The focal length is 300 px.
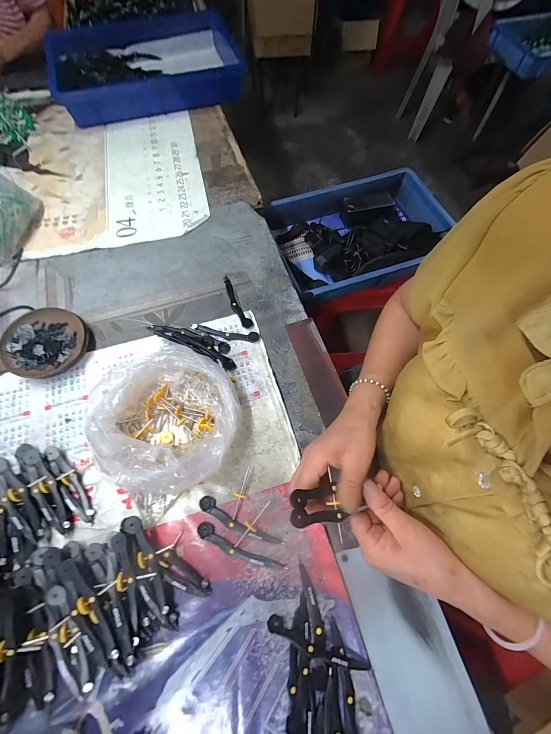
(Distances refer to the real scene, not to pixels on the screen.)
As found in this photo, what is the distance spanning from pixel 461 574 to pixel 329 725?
0.685ft

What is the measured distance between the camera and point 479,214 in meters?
0.247

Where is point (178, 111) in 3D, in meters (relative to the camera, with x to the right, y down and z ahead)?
(-0.223, -0.588, 0.689)

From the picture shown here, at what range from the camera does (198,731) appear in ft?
1.000

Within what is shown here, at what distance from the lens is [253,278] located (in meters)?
0.532

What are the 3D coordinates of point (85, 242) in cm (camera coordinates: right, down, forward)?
(-35.3, -23.1, 55.6)

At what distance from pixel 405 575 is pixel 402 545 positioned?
26 millimetres

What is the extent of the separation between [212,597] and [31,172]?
841mm

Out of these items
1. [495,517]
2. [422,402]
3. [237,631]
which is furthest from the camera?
[237,631]

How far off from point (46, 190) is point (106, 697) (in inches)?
31.95

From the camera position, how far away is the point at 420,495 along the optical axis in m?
0.315

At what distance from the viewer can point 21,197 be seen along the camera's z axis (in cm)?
54.0

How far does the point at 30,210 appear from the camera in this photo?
21.75 inches

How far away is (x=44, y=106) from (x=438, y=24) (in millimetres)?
1747

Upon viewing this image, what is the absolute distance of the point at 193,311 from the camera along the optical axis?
0.504 m

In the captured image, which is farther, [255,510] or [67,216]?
[67,216]

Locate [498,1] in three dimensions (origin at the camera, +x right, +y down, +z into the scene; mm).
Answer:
(889, -1463, 1197)

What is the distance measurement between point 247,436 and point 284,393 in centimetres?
8.3

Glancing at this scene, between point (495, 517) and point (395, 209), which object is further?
point (395, 209)

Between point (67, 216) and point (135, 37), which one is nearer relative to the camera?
point (67, 216)

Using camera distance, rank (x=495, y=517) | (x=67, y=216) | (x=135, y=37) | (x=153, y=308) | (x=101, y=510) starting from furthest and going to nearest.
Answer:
(x=135, y=37), (x=67, y=216), (x=153, y=308), (x=101, y=510), (x=495, y=517)

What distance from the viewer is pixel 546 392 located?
0.187m

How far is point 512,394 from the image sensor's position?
8.92 inches
